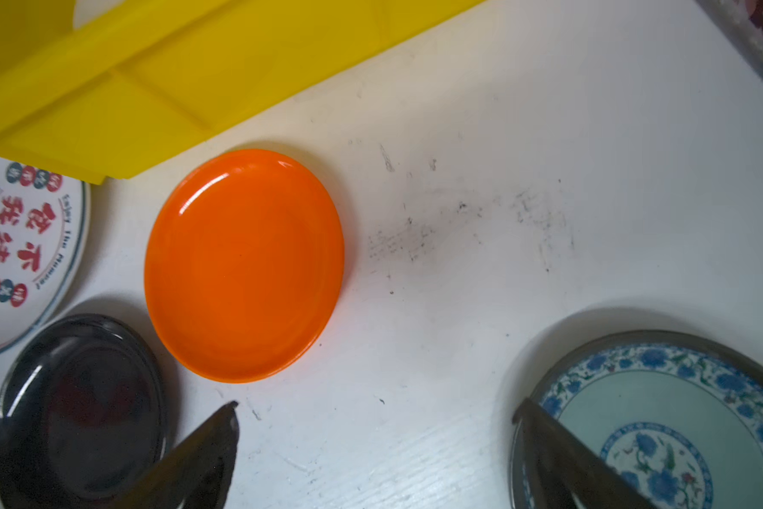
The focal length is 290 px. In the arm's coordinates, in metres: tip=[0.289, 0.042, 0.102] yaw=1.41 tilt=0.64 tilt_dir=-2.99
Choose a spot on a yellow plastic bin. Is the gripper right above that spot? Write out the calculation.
Yellow plastic bin: pixel (94, 101)
Where the gripper would land: (411, 356)
Gap right in the picture ≈ -0.178 m
Gap up in the picture ≈ 0.145 m
Picture right, in the arm's axes = (cos(yaw), sin(yaw)) = (cos(1.41), sin(1.41)) = (0.160, 0.987)
Picture up, in the arm's axes = (-sin(yaw), cos(yaw)) = (-0.987, 0.160)
Move = gap right × picture right + gap up × picture up = -0.178 × (0.160, 0.987) + 0.145 × (-0.987, 0.160) = (-0.172, -0.152) m
Goal = tip + move = (0.289, 0.042) + (-0.172, -0.152) = (0.117, -0.110) m
Distance to move = √((-0.172)² + (-0.152)²) = 0.230 m
Lined up (within 0.02 m)? 0.230 ≥ 0.02, so no
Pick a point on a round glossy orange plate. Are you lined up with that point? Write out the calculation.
Round glossy orange plate: pixel (246, 256)
Where the gripper would land: (411, 356)
Gap right in the picture ≈ -0.122 m
Gap up in the picture ≈ 0.064 m
Picture right, in the arm's axes = (cos(yaw), sin(yaw)) = (cos(1.41), sin(1.41)) = (0.160, 0.987)
Picture up, in the arm's axes = (-sin(yaw), cos(yaw)) = (-0.987, 0.160)
Move = gap right × picture right + gap up × picture up = -0.122 × (0.160, 0.987) + 0.064 × (-0.987, 0.160) = (-0.083, -0.110) m
Goal = tip + move = (0.289, 0.042) + (-0.083, -0.110) = (0.206, -0.068) m
Distance to move = √((-0.083)² + (-0.110)²) = 0.138 m
Lined up (within 0.02 m)? 0.138 ≥ 0.02, so no
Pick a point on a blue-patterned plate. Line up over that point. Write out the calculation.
Blue-patterned plate: pixel (675, 408)
Where the gripper would land: (411, 356)
Gap right in the picture ≈ 0.146 m
Gap up in the picture ≈ -0.022 m
Picture right, in the arm's axes = (cos(yaw), sin(yaw)) = (cos(1.41), sin(1.41)) = (0.160, 0.987)
Picture up, in the arm's axes = (-sin(yaw), cos(yaw)) = (-0.987, 0.160)
Move = gap right × picture right + gap up × picture up = 0.146 × (0.160, 0.987) + (-0.022) × (-0.987, 0.160) = (0.045, 0.141) m
Goal = tip + move = (0.289, 0.042) + (0.045, 0.141) = (0.334, 0.183) m
Distance to move = √(0.045² + 0.141²) = 0.148 m
Lined up before the move (within 0.02 m)? 0.148 ≥ 0.02, so no
